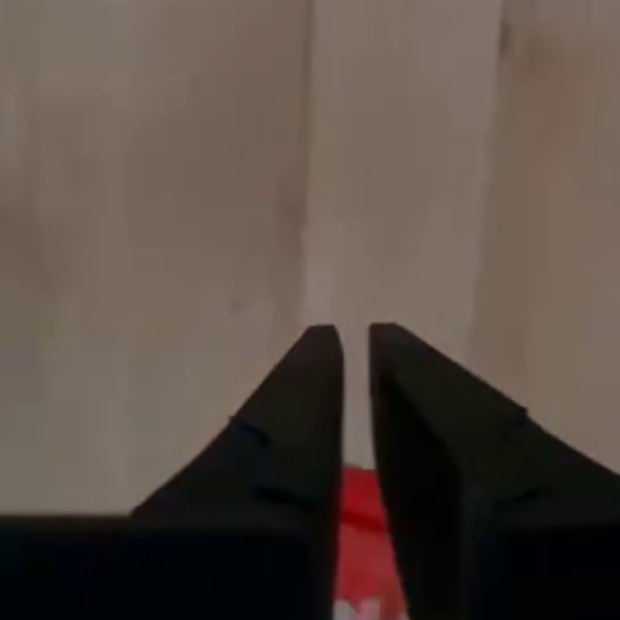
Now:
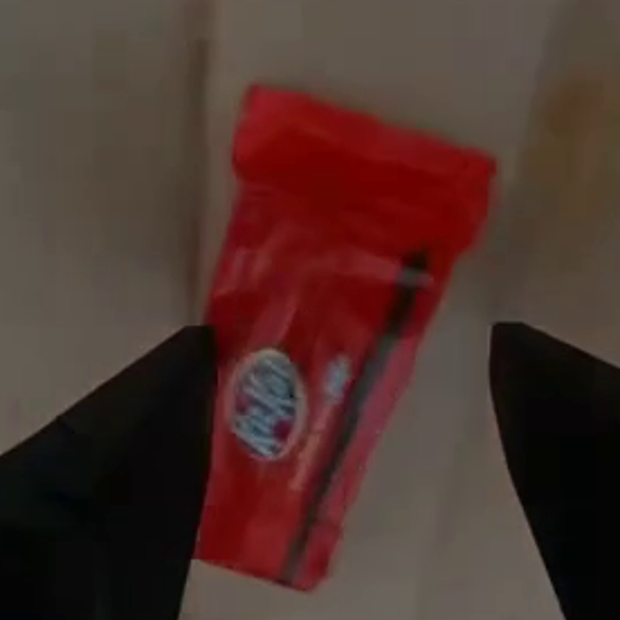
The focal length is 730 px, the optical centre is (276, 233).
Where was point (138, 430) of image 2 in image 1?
on the gripper
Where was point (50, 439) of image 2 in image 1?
on the gripper
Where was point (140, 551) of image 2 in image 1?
on the gripper
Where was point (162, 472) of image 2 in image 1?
on the gripper
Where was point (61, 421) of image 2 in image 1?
on the gripper
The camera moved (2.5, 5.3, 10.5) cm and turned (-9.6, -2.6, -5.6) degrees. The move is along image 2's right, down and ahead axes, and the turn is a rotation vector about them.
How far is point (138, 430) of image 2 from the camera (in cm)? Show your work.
In image 1: it moves with the camera, so can't triangulate
Depth by eye ~ 7.2 cm
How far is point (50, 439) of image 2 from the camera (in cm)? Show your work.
In image 1: it moves with the camera, so can't triangulate
Depth by eye ~ 7.1 cm
